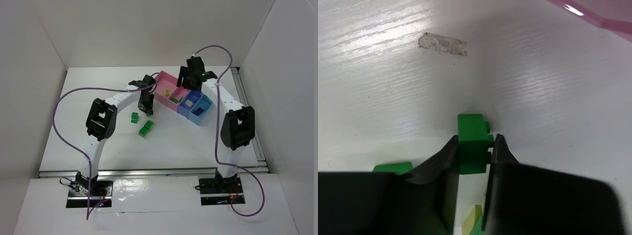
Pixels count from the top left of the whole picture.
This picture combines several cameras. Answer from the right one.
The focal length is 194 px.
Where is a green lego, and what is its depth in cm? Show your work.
Location: (472, 128)
Opposite edges: (475, 113), (476, 173)
Size in pixels = √((476 − 475)² + (173 − 113)²) = 60 px
Actual size ≈ 4.3 cm
Depth = focal length × actual size / size in pixels = 194 × 4.3 / 60 = 13.9 cm
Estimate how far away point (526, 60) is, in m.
0.130
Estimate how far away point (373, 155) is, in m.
0.160
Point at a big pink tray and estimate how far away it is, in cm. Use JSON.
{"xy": [593, 13], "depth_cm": 11.6}
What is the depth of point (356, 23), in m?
0.108
